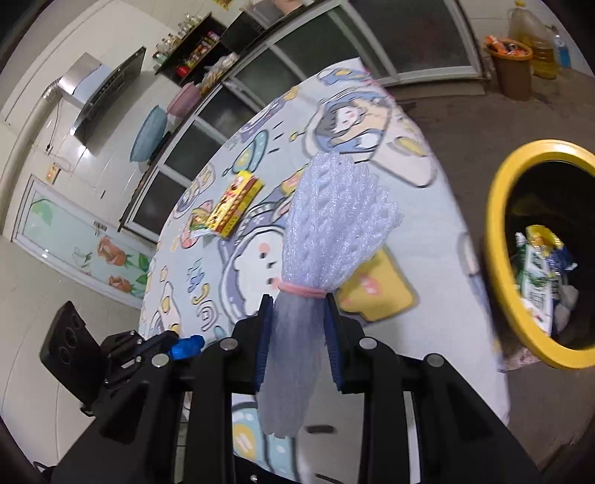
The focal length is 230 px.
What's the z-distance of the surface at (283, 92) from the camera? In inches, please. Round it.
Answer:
57 inches
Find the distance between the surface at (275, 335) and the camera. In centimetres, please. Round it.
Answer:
11 centimetres
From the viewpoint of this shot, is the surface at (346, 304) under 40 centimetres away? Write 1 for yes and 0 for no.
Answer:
1
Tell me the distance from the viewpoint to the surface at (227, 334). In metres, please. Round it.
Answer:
0.30 metres
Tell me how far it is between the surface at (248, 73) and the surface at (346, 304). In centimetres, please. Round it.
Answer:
180 centimetres
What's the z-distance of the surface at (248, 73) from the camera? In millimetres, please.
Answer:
1351 millimetres
